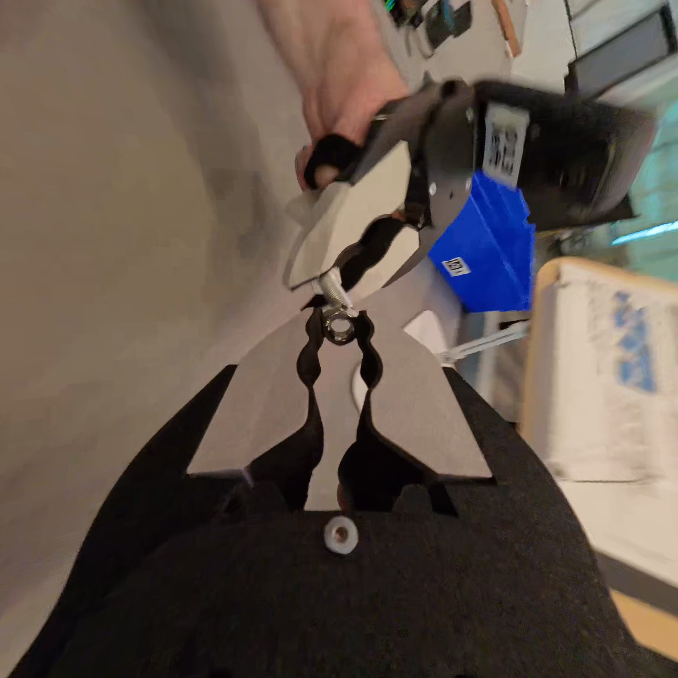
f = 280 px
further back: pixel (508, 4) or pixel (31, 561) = pixel (508, 4)
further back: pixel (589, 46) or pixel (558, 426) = pixel (589, 46)
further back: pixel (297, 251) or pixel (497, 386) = pixel (497, 386)
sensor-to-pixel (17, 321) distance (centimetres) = 15.2
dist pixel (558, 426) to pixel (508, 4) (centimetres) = 194.2
